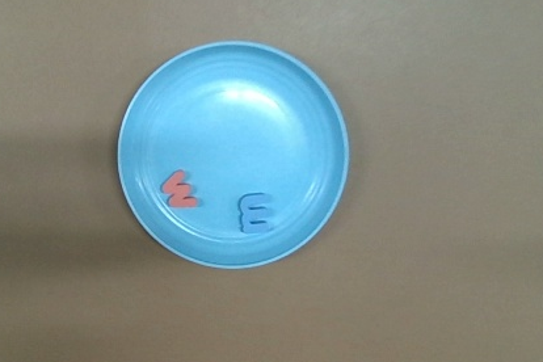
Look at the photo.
> Verify: width of the blue plate > 86 millimetres?
yep
> Distance of the blue plate from the lens? (in mm)
approximately 451 millimetres
